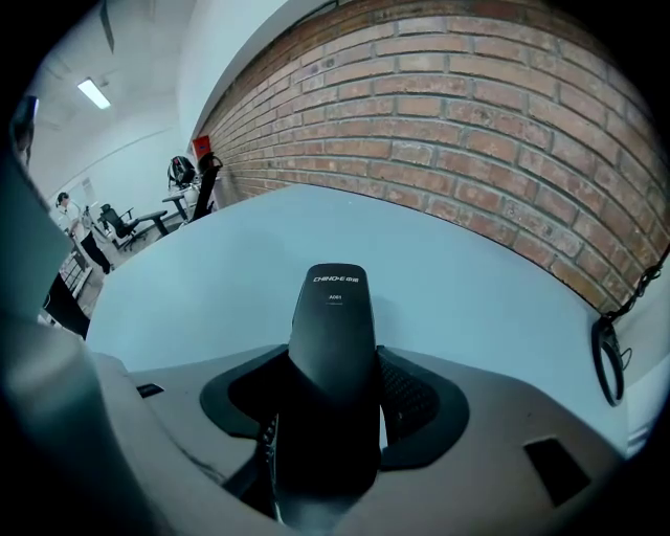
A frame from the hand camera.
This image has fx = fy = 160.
Operator: What distance is the point at (240, 293) from the camera at?
Robot: 19.6 cm.
Operator: does the camera sit more than 6.4 cm from the telephone handset at (333, 313)
Answer yes or no.
Robot: Yes.
Operator: closer to camera: the point at (213, 240) or the point at (254, 166)?
Robot: The point at (213, 240).
Operator: How far does the point at (374, 169) lie from the point of view of this shot?
Robot: 40.9 cm.
Operator: What's the distance to the point at (348, 160) from the camera position?
Robot: 44.9 cm.
Operator: Estimate the true distance between the point at (254, 166) and the telephone handset at (333, 313).
Robot: 113.7 cm.
Operator: From where this photo was taken, how far away is the point at (306, 362)?
Robot: 8.9 cm.
Operator: So how far away from us is the point at (243, 149) in this picture?
Robot: 84.6 cm.
